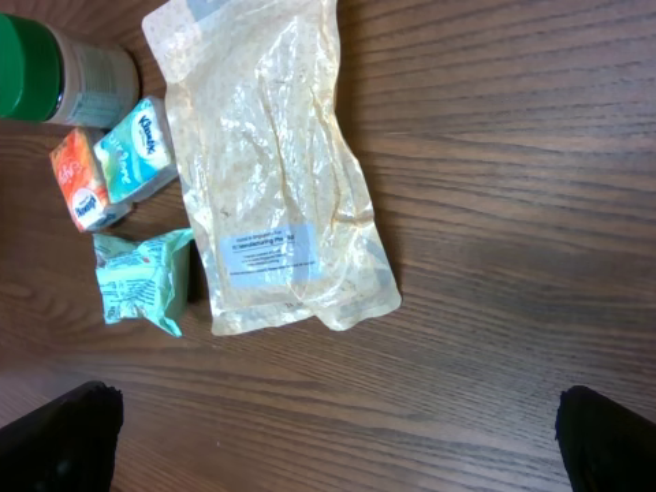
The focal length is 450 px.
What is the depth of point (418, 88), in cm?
23.9
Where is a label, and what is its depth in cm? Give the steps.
Position in the image: (271, 257)
Endpoints: (265, 231), (274, 284)
Apparent size = sqrt((274 - 265)^2 + (284 - 231)^2) = 54 px
True size ≈ 3.2 cm
Depth = focal length * true size / apparent size = 450 * 3.2 / 54 = 26.7 cm
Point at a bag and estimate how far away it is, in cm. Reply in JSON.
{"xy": [246, 52], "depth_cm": 25.4}
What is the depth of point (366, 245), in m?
0.240
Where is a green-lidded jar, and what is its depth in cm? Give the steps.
Position in the image: (52, 79)
Endpoints: (45, 120), (62, 34)
Apparent size = sqrt((62 - 45)^2 + (120 - 34)^2) = 88 px
True size ≈ 5.8 cm
Depth = focal length * true size / apparent size = 450 * 5.8 / 88 = 29.7 cm
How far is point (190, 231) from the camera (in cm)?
31.7
